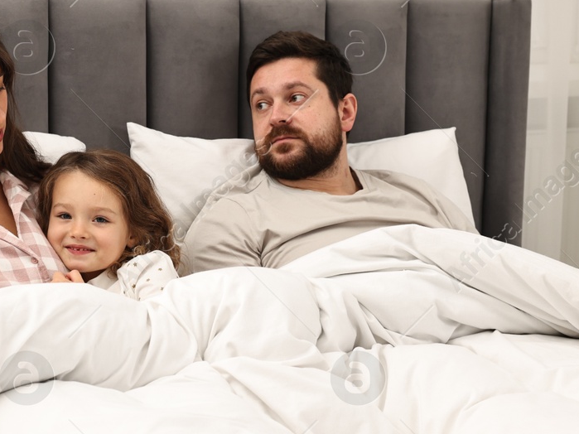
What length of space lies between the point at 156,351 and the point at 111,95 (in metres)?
0.78

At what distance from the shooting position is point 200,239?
181 cm

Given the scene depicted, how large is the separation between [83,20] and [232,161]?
0.39 meters

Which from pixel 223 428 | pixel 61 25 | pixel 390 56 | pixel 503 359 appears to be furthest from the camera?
pixel 390 56

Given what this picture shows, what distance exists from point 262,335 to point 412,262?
38 centimetres

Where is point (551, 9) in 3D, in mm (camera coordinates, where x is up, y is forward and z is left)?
(543, 2741, -680)

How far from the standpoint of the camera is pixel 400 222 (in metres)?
1.96

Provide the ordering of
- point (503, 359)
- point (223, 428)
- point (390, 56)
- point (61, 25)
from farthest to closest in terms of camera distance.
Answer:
point (390, 56)
point (61, 25)
point (503, 359)
point (223, 428)

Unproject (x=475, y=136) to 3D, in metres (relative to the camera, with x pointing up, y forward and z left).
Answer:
(0.18, 2.34, -0.41)

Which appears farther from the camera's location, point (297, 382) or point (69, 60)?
point (69, 60)

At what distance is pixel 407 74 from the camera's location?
228 centimetres

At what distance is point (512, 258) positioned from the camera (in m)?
1.57

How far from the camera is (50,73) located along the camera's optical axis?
73.2 inches

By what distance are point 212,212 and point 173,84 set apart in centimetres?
30

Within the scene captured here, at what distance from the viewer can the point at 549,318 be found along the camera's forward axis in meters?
1.60

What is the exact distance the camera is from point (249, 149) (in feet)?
6.65

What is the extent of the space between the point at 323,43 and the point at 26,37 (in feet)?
1.87

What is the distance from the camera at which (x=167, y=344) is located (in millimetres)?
1283

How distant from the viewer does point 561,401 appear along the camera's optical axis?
4.11 feet

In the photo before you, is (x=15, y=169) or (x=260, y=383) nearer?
(x=260, y=383)

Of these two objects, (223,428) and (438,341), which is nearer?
(223,428)

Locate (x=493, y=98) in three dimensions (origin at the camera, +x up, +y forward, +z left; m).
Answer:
(0.27, 2.36, -0.46)

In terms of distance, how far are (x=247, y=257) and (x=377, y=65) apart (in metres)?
0.62
